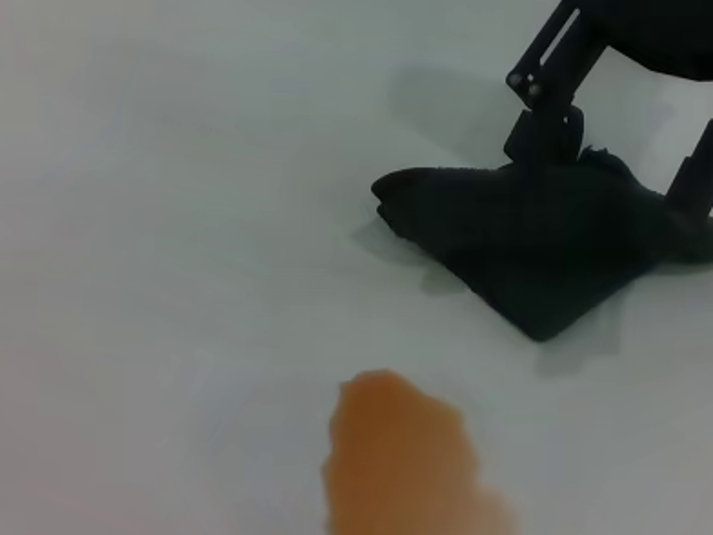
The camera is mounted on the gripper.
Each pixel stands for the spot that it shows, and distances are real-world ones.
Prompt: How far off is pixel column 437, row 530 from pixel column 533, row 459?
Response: 0.048 meters

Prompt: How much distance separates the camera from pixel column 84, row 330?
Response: 0.431 meters

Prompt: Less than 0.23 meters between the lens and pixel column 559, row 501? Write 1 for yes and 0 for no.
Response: 0

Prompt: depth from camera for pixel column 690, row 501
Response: 0.392 meters

